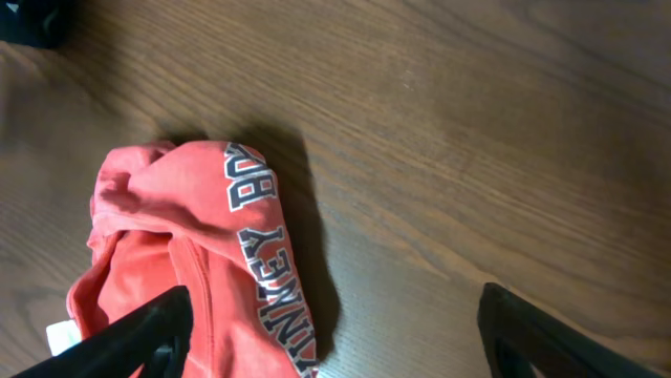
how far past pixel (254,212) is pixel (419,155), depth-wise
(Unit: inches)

2.1 inches

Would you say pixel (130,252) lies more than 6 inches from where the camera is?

yes

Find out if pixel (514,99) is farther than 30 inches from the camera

no

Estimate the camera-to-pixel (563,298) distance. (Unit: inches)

11.2 inches

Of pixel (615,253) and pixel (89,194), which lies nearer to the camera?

pixel (615,253)

